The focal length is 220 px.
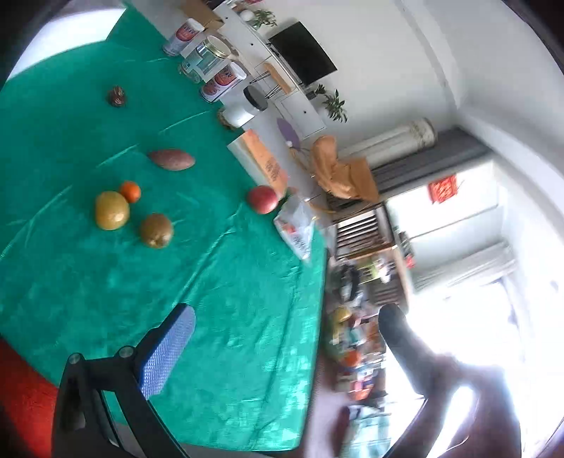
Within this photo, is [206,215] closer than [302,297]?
Yes

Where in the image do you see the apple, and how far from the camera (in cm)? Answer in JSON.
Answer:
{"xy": [263, 200], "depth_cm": 48.7}

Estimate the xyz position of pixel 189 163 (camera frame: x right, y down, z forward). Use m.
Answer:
(-0.172, -0.142, 0.346)

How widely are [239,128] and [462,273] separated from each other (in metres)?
3.312

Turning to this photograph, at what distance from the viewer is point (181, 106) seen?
1.268ft

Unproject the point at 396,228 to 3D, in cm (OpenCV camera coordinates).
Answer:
(126.0, -15.3, 223.6)

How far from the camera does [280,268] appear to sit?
21.03 inches

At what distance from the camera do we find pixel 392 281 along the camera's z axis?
224.8 centimetres

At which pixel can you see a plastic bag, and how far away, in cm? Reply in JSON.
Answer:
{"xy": [298, 229], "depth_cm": 59.3}

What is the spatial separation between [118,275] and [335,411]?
84.7cm

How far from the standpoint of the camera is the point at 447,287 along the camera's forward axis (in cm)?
248.5

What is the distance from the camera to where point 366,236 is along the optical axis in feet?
7.127

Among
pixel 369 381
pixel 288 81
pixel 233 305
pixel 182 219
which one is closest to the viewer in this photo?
pixel 182 219

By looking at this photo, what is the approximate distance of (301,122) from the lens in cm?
250.3

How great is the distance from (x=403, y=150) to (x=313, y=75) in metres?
1.476

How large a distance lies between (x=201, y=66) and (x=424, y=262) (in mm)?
3421

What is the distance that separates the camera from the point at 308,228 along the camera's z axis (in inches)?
24.65

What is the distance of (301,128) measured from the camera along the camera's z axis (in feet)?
8.379

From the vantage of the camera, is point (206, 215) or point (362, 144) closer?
point (206, 215)
